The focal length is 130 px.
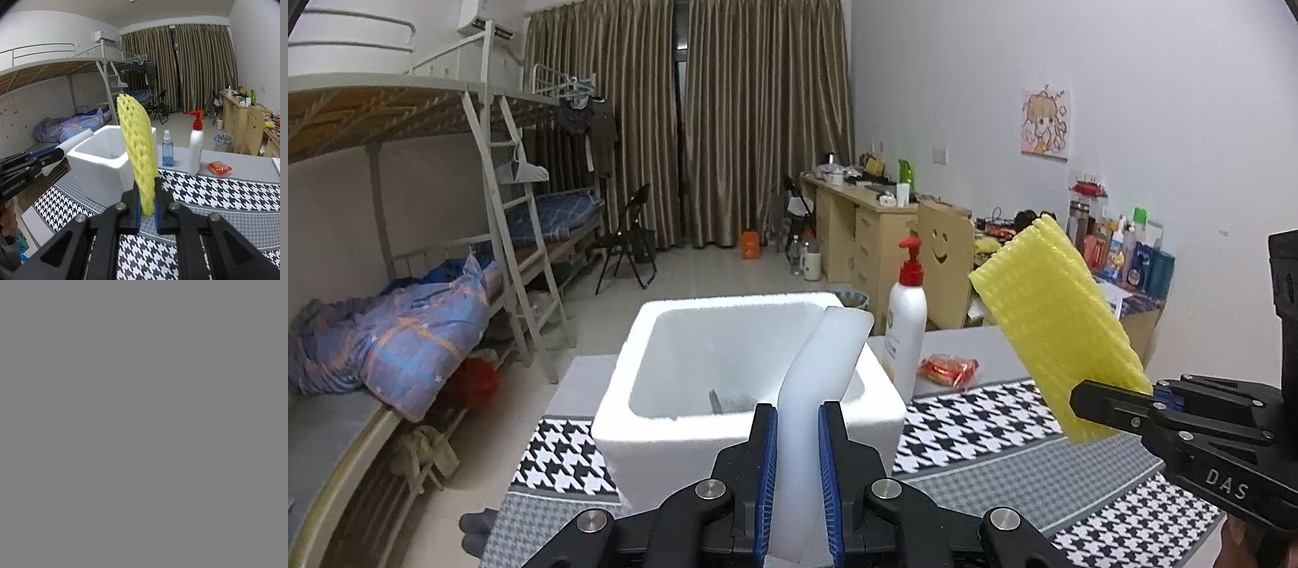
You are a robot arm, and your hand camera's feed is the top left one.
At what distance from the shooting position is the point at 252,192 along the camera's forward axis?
0.26m

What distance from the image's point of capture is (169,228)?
63mm

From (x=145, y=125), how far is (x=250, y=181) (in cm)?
42.2

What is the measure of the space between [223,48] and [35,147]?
15.415 ft

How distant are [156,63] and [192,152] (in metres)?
3.83

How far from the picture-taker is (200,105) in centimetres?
343.3

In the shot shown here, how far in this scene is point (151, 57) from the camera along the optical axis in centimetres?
336.1

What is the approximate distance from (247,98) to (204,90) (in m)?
2.15

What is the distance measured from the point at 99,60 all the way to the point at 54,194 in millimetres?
1982

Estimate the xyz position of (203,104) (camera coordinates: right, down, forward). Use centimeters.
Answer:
(181.5, -105.6, 339.6)

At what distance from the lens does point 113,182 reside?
0.770 feet

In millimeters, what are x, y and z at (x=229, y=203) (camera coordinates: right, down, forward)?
(236, 166, 260)

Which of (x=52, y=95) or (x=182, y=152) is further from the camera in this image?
(x=52, y=95)

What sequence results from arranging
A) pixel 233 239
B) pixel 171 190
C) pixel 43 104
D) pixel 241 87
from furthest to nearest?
pixel 241 87 → pixel 43 104 → pixel 171 190 → pixel 233 239

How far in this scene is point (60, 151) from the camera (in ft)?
0.56

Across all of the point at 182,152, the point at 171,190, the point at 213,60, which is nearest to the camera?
the point at 171,190

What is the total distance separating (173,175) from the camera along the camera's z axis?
407mm

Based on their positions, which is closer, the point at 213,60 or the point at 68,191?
the point at 68,191

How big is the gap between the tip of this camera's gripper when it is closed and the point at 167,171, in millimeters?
318

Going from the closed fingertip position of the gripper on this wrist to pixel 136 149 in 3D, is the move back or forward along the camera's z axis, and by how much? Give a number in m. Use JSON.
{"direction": "back", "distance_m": 0.023}

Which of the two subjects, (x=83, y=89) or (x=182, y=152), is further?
(x=83, y=89)

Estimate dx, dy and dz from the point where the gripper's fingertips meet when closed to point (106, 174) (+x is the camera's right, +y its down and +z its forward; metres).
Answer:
(-0.070, 0.019, 0.105)

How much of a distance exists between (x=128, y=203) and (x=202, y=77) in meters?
3.88

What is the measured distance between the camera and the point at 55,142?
152.3 cm

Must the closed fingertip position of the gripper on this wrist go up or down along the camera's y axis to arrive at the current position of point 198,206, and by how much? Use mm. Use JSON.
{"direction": "down", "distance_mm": 126}

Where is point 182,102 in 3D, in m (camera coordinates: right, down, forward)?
(1.233, -1.144, 3.686)

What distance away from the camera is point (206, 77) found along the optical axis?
3.02 meters
